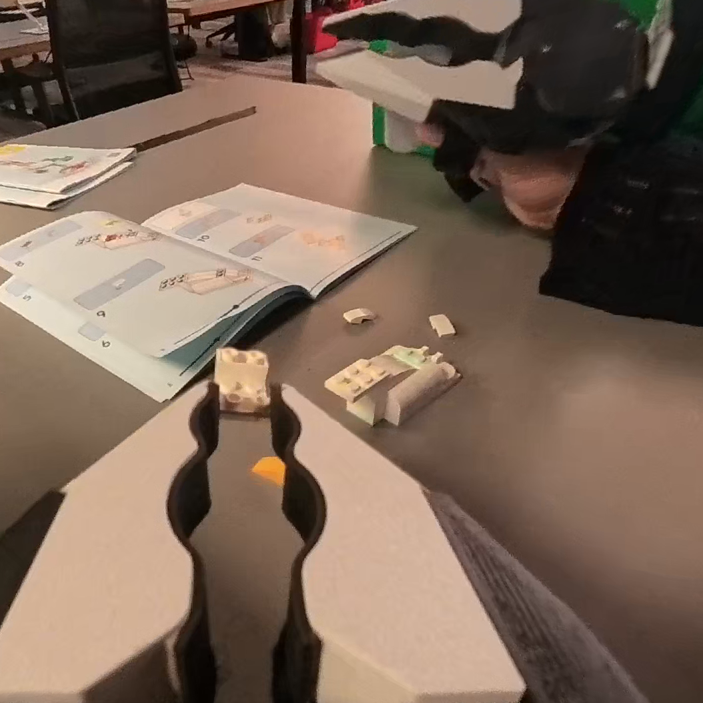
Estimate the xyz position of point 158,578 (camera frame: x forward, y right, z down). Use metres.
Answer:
(0.070, -0.028, 0.033)

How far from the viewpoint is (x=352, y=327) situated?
1.037 ft

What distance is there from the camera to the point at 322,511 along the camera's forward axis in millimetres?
90

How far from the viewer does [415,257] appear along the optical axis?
1.282 ft

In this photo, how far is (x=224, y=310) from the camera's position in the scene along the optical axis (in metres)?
0.285

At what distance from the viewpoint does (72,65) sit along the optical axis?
191.6 cm

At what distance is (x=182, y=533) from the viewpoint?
8.6 centimetres

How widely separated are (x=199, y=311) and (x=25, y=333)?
0.375 ft

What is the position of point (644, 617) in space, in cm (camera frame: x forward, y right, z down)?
(18.2, 9.3, 8.8)

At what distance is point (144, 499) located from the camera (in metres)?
0.085

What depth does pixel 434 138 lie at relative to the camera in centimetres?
33.8

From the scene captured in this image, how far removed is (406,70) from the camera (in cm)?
31.2

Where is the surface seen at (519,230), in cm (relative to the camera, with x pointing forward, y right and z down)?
(43.0, 11.1, -7.9)
